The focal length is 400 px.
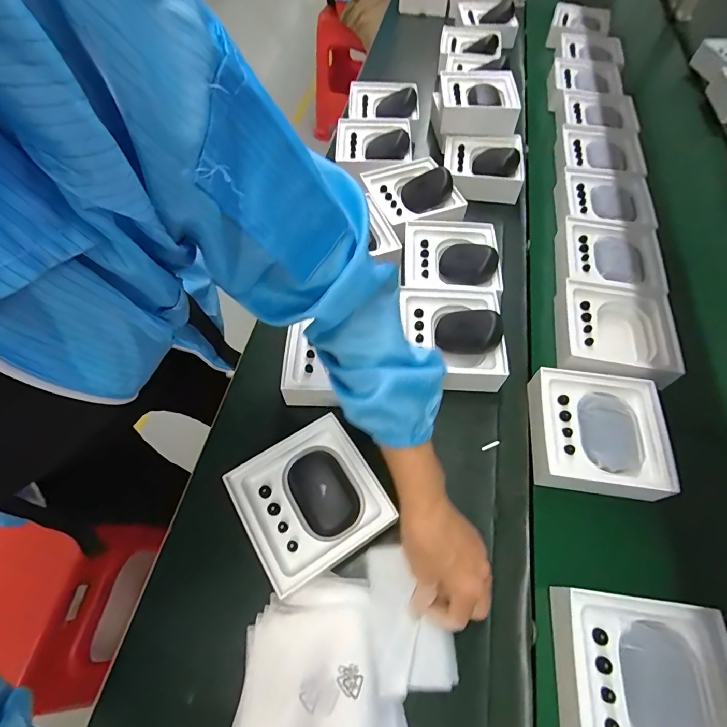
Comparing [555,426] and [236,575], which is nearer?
[555,426]

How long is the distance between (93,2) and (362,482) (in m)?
0.392

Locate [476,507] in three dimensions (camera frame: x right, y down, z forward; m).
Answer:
(0.126, 0.162, 0.446)

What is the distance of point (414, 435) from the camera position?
0.339 m

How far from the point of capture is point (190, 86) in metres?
0.166

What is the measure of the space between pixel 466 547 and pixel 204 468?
38.8cm

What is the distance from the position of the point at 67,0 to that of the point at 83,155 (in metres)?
0.047

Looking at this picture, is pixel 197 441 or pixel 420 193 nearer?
pixel 420 193

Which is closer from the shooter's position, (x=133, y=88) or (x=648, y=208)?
(x=133, y=88)

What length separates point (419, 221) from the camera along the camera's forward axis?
2.041ft

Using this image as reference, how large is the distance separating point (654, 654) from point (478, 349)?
0.337 metres

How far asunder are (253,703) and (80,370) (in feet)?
1.091

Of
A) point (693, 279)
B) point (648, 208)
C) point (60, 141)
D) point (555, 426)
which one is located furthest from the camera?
point (693, 279)

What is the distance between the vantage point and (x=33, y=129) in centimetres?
12.9

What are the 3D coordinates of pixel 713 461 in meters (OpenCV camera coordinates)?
(0.440, 0.123, 0.500)

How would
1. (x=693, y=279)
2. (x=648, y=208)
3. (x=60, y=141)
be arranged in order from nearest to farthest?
1. (x=60, y=141)
2. (x=648, y=208)
3. (x=693, y=279)

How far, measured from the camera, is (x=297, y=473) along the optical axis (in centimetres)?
43.5

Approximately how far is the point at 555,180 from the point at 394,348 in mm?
601

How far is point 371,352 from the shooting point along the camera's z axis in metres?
0.332

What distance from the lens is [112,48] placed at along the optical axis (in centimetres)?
13.8

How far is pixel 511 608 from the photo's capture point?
1.275 feet

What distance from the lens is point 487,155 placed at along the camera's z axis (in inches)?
28.75

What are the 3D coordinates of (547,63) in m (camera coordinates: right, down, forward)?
(0.463, -0.756, 1.002)
